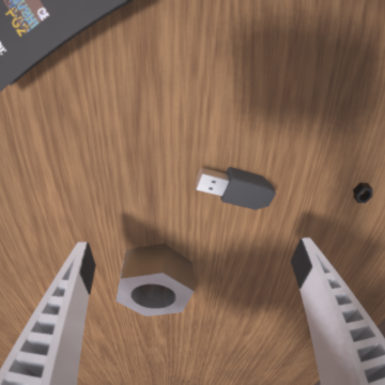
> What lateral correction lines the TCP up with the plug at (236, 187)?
right 17 mm
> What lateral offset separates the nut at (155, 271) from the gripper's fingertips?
left 18 mm
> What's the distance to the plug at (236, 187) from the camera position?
119 mm
